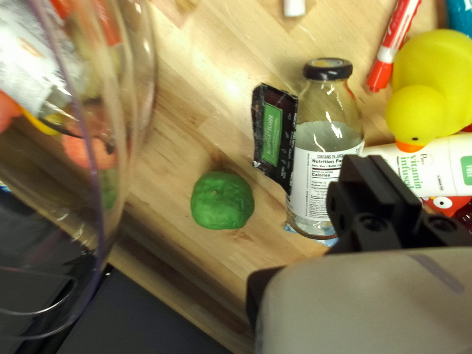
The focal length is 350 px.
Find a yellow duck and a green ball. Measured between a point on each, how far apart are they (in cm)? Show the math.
Yellow duck: at (439, 84), depth ~ 27.6 cm
Green ball: at (222, 199), depth ~ 37.8 cm
Difference in the image plane ~ 19.7 cm
Depth difference = 37.8 - 27.6 = 10.2 cm
Total distance = sqrt(difference in the image plane**2 + depth difference**2) = sqrt(19.7**2 + 10.2**2) = 22.2 cm
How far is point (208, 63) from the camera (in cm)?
35.8
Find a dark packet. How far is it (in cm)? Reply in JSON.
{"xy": [274, 132], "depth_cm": 33.7}
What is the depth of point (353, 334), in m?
0.062
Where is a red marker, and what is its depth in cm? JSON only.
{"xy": [391, 44], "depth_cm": 30.1}
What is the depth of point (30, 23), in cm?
26.8
